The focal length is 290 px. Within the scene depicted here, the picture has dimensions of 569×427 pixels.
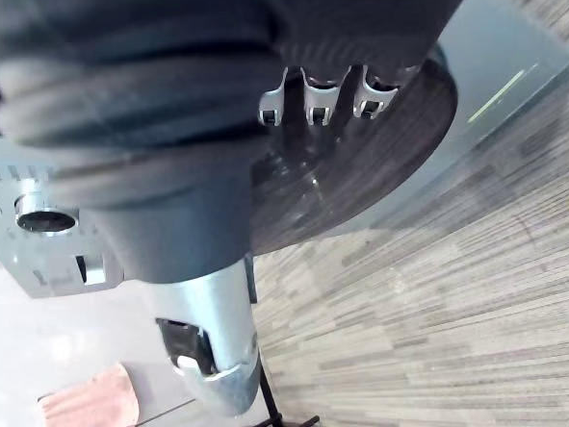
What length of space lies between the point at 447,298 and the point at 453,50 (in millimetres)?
580

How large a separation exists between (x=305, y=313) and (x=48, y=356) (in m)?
1.159

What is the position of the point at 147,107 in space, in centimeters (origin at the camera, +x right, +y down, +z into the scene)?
(-2.7, -2.1, 5.6)

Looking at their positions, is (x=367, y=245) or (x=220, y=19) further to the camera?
(x=367, y=245)

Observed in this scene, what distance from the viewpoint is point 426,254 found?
731mm

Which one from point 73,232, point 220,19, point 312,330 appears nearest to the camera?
point 220,19

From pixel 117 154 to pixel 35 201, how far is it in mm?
255

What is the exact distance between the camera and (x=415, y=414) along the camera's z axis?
2.729 feet

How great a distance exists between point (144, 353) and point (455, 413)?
1.287m

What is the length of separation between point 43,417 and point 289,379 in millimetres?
1075

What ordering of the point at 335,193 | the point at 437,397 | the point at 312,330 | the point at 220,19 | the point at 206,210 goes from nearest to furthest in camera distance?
the point at 220,19 → the point at 206,210 → the point at 335,193 → the point at 437,397 → the point at 312,330

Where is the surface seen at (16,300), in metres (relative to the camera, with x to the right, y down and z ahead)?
(-1.241, 0.404, 1.260)

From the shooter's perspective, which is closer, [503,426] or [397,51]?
[397,51]

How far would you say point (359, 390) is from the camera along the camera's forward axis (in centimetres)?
101.1

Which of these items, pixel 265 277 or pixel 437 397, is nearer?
pixel 437 397

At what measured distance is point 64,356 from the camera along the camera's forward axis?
123.0 centimetres

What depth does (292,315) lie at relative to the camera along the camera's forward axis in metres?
1.309

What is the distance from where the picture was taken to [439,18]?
64mm

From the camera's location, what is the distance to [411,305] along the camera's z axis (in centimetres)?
78.6

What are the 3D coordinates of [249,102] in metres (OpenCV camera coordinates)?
(-0.008, -0.025, 0.065)

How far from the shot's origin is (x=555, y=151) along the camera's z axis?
505 mm

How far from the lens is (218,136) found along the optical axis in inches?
2.51

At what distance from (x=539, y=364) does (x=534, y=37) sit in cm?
58.7
